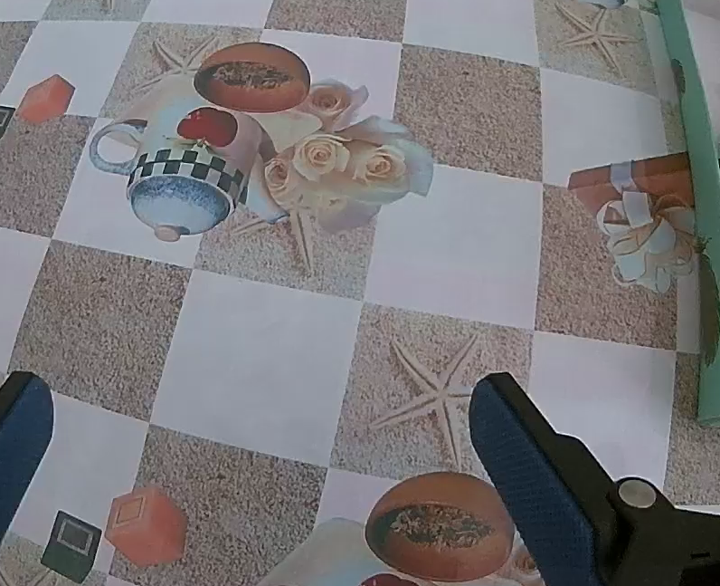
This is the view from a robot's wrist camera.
Farther one, point x=379, y=200 or point x=99, y=500?
Point x=379, y=200 is farther.
Given 10 inches, is point x=7, y=367 nearer the camera than that?
Yes.
How far do you reckon the teal tray @ x=707, y=180 is from point x=383, y=360?
Straight line: 6.2 inches.
Compute the depth of the teal tray @ x=707, y=180 in camera coordinates.
Roughly 7.9 inches.
